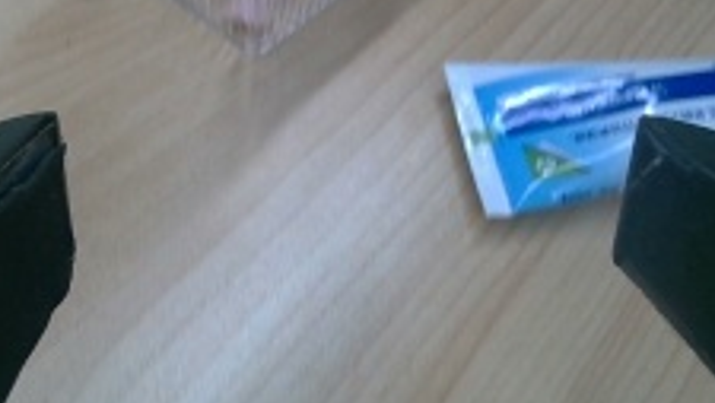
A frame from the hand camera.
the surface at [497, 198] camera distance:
21.1 centimetres
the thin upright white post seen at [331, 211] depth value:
not visible
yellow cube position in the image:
not in view
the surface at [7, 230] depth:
7.7 centimetres
